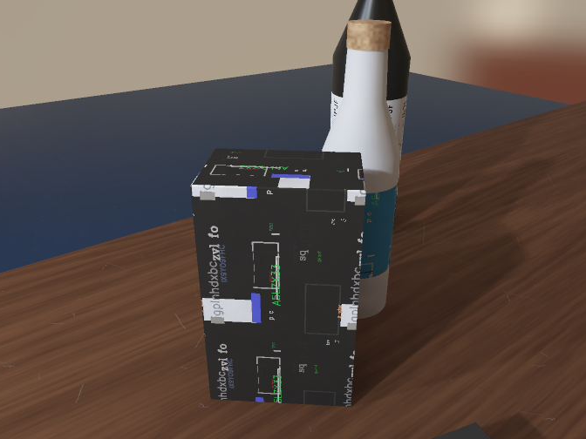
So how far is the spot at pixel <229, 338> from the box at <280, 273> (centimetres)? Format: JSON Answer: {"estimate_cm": 6.0}
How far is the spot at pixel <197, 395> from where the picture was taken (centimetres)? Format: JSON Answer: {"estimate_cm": 35.4}
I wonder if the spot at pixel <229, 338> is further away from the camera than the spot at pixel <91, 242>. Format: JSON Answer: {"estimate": false}
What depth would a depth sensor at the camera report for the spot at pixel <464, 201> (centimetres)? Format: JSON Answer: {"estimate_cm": 64.1}
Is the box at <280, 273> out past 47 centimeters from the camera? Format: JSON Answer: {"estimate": false}
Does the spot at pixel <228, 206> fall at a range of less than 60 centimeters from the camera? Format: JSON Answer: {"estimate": true}
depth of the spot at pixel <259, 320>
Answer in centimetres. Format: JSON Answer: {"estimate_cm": 31.7}
